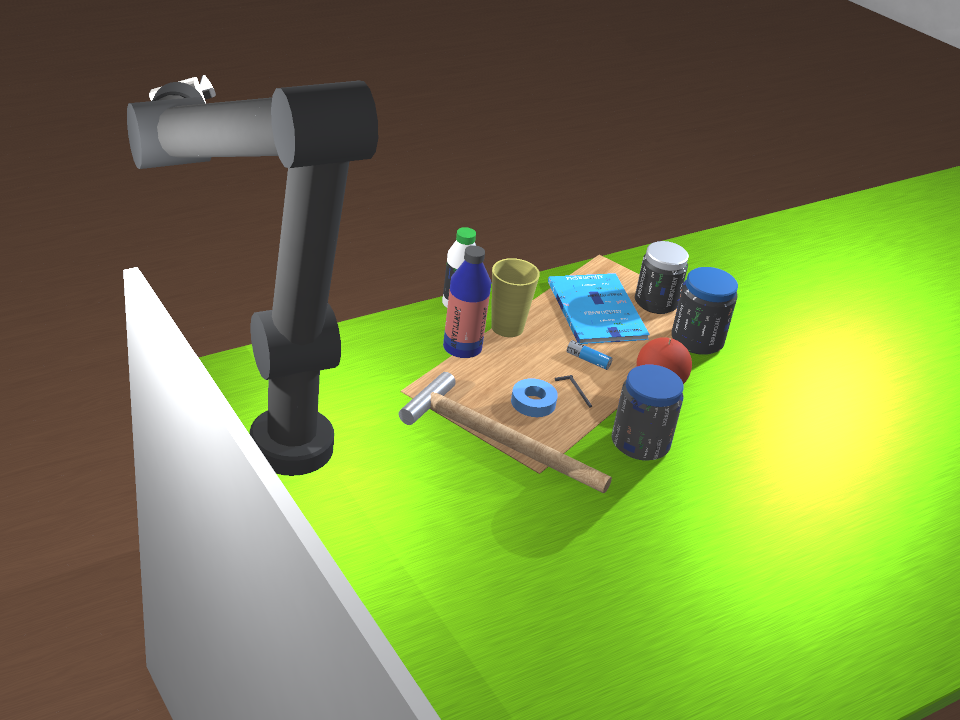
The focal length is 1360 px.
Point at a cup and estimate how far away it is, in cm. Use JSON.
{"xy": [512, 295], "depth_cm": 206.5}
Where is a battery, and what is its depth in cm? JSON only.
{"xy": [589, 355], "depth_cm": 208.3}
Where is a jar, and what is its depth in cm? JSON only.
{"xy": [661, 277], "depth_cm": 217.2}
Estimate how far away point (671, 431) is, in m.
1.907
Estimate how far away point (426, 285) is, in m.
3.381
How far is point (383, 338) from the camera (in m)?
2.089
